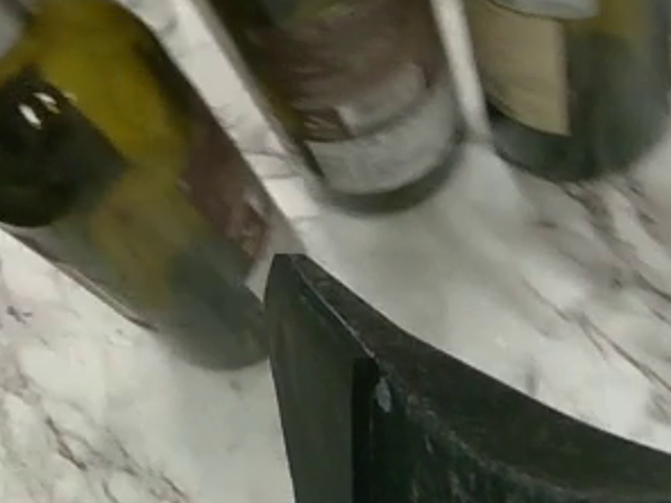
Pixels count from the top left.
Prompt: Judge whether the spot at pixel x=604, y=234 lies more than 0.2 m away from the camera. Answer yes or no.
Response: yes

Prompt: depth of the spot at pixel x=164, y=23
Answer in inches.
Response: approximately 19.5 in

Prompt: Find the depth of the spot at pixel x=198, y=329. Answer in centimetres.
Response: approximately 36.0 cm

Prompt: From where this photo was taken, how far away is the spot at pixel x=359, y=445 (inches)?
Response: approximately 3.9 in

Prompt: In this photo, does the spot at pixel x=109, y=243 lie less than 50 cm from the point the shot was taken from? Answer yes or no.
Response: yes

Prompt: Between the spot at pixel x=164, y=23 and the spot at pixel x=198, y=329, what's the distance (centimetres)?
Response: approximately 20.1 cm

